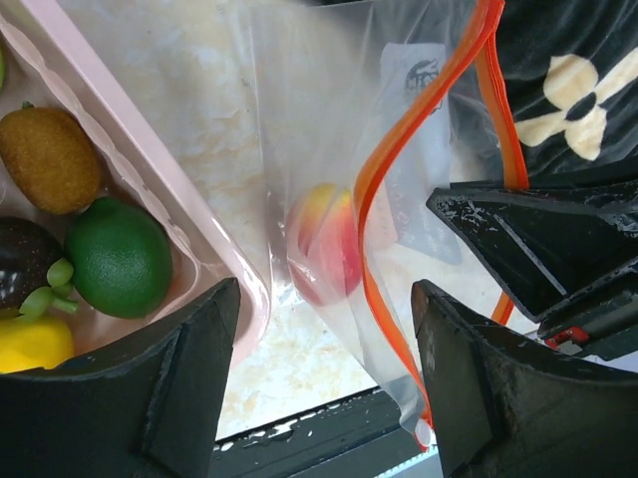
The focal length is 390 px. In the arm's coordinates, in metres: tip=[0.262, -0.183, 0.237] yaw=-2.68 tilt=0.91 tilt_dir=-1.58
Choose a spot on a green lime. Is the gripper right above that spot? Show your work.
Green lime: pixel (116, 246)
Going straight down, the gripper lands at: (255, 262)
Error right in the picture ~ -0.068 m
Error up in the picture ~ 0.006 m
Picture right, in the arm's axes = (cos(yaw), sin(yaw)) = (cos(-2.68), sin(-2.68)) = (-0.895, -0.445)
Picture up, in the arm's axes = (-sin(yaw), cos(yaw)) = (0.445, -0.895)
Move = error right * picture right + error up * picture up = -0.068 * (-0.895, -0.445) + 0.006 * (0.445, -0.895) = (0.064, 0.025) m
New position = tip + move = (0.262, -0.183) + (0.064, 0.025) = (0.326, -0.158) m
Distance to move = sqrt(0.064**2 + 0.025**2) = 0.069 m
Lined up (within 0.02 m)? 0.069 >= 0.02, so no
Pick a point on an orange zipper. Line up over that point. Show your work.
Orange zipper: pixel (485, 15)
Going straight down, the gripper lands at: (255, 262)
Error right in the picture ~ 0.037 m
Error up in the picture ~ 0.093 m
Picture right, in the arm's axes = (cos(yaw), sin(yaw)) = (cos(-2.68), sin(-2.68)) = (-0.895, -0.445)
Picture up, in the arm's axes = (-sin(yaw), cos(yaw)) = (0.445, -0.895)
Move = error right * picture right + error up * picture up = 0.037 * (-0.895, -0.445) + 0.093 * (0.445, -0.895) = (0.008, -0.100) m
New position = tip + move = (0.262, -0.183) + (0.008, -0.100) = (0.270, -0.283) m
Distance to move = sqrt(0.008**2 + (-0.100)**2) = 0.100 m
Lined up to begin with (within 0.02 m)? 0.100 >= 0.02, so no
